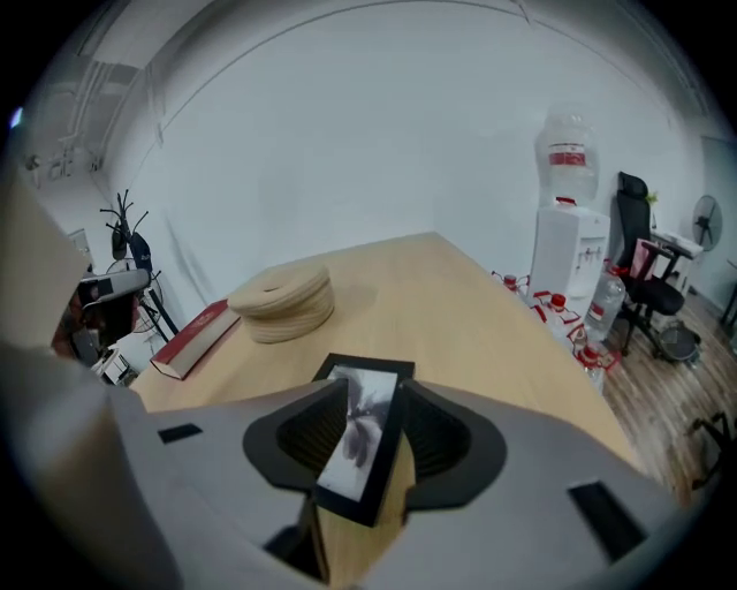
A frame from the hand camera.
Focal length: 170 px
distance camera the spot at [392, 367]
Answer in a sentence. The distance between the lens and the spot at [392, 367] is 18.9 centimetres.
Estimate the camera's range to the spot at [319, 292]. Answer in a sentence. In camera coordinates, the spot at [319, 292] has a depth of 28.5 centimetres.
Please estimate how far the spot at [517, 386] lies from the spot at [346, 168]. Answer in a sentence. The 3D distance between the spot at [517, 386] and the spot at [346, 168] comes to 91.0 centimetres.
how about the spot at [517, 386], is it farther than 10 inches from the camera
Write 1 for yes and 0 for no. 0
